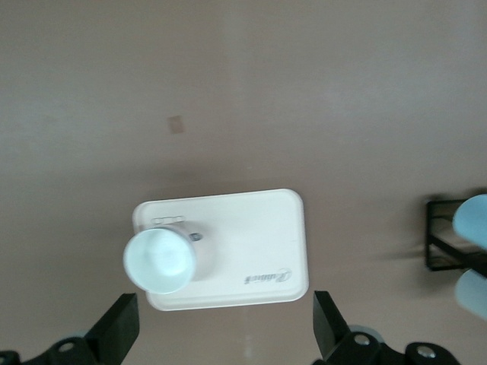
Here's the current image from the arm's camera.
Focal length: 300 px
The forward offset of the light blue cup near (470, 216) from the gripper's fingertips along the gripper's axis is 27.4 centimetres.
Relative to the end effector, the light blue cup near (470, 216) falls on the right.
